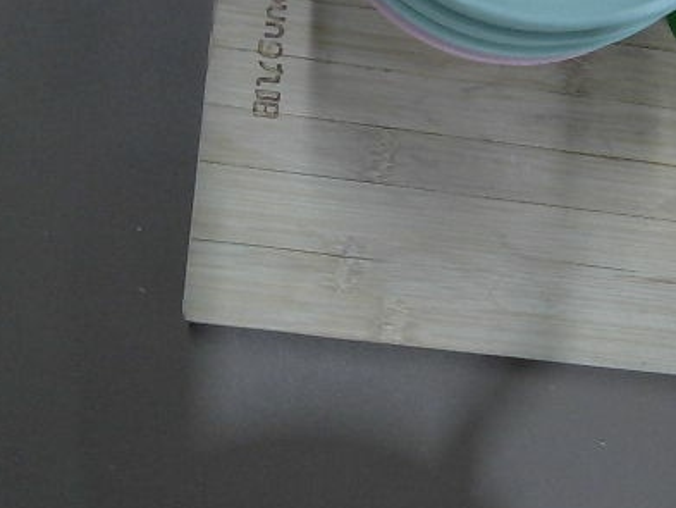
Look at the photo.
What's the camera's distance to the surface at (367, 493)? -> 35.0 centimetres.
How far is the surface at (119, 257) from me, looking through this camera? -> 33.8 centimetres.
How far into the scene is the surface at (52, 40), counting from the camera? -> 32.6 centimetres.
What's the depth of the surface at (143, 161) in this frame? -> 33.2 centimetres.
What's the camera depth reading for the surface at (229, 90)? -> 31.0 centimetres.
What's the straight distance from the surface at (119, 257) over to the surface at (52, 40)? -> 9.1 centimetres.
